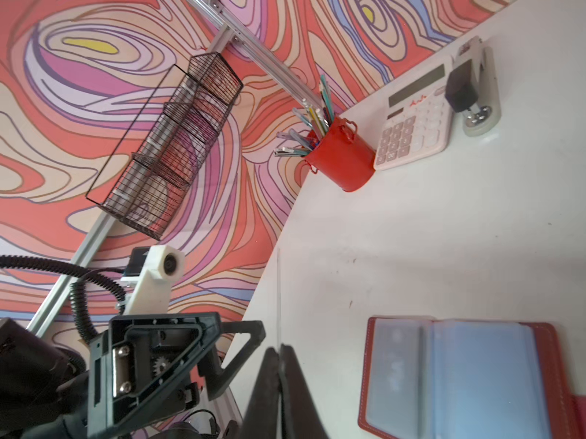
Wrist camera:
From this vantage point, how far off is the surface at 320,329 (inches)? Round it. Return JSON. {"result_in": 15}
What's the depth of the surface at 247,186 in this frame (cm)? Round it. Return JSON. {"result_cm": 69}
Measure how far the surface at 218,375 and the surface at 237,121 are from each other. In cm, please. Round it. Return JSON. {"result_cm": 60}
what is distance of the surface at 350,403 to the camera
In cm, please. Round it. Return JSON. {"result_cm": 28}
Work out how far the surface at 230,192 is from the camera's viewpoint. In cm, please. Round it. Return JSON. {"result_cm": 66}
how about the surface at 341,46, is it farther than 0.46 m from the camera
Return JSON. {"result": true}
